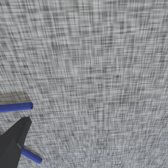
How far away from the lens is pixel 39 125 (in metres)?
0.16

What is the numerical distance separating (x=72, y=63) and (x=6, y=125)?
9.6 cm

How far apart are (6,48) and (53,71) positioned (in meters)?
0.03

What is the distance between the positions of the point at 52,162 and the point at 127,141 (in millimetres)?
99

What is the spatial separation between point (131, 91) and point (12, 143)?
9.6 cm

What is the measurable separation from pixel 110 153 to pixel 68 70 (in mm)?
131

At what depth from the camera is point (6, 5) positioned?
0.10 m

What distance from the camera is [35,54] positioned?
11.3 centimetres

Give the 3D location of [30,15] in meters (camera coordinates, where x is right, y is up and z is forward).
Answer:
(-0.032, 0.042, 0.097)

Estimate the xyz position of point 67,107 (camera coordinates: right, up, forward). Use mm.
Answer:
(-15, -22, 143)

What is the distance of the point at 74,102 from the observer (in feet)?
0.46

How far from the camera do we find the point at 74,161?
198 mm

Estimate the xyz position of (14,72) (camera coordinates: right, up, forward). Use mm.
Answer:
(-52, 9, 122)

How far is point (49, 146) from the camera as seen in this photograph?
0.584 feet

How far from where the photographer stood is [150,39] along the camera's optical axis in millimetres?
104

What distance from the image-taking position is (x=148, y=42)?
0.10m

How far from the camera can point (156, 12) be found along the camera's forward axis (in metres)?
0.09
